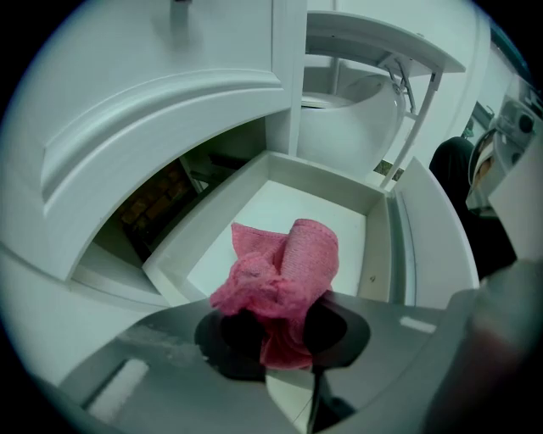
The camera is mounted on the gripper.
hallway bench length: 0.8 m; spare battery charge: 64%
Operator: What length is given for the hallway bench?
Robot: 0.8 m
Operator: Please estimate how far point <270, 105> lies from the cloth at <283, 270>. Tell me briefly.
Robot: My estimate is 17.5 cm.
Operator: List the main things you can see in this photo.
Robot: Gripper, cloth, open drawer, cabinet
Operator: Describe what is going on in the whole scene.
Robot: A gripper is holding a rolled, crumpled pink cloth over an open white drawer. White cabinetry surrounds the drawer, with a raised flap behind it. Part of someone in dark clothing can be seen at the right.
Operator: Find the distance between the cloth at <283, 270> and the camera. Tell me briefly.
Robot: About 7.8 cm from the camera.
Operator: What depth does the camera see point <270, 105> at? Tell me briefly.
Robot: Its depth is about 12.2 cm.
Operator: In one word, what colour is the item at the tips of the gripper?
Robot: Pink
